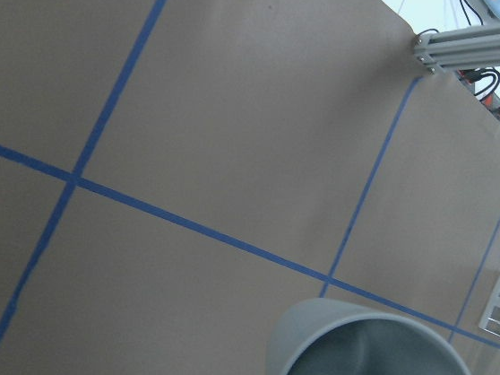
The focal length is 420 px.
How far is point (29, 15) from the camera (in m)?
0.39
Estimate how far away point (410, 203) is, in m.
0.70
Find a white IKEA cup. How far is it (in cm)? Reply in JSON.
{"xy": [344, 371], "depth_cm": 24.5}
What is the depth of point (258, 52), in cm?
51.2
